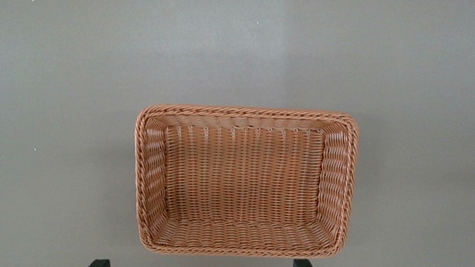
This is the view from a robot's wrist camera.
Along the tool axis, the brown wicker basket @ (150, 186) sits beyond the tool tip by 13.1 in.
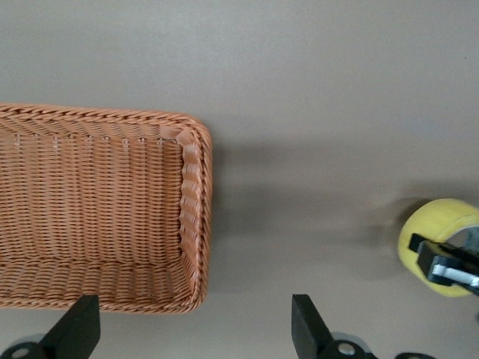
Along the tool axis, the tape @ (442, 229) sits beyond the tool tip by 8.1 in.
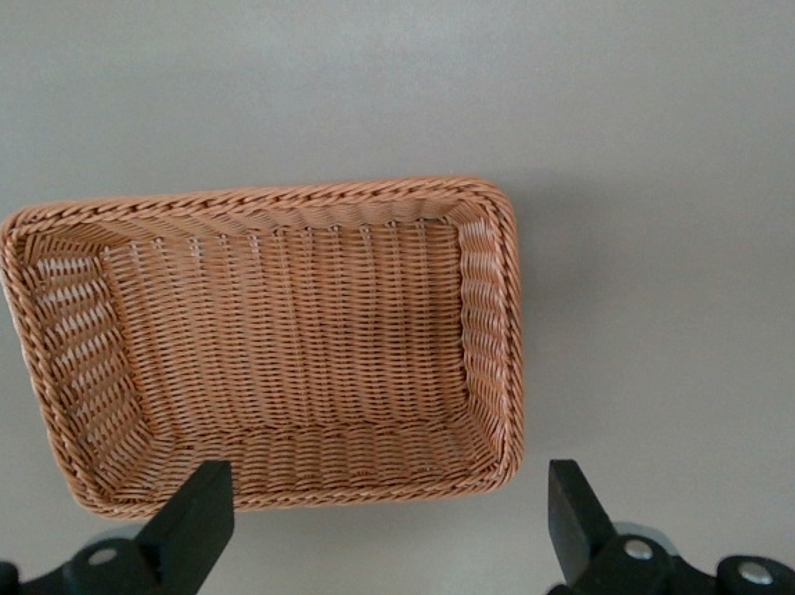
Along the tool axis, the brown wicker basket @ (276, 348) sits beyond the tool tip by 10.4 in.
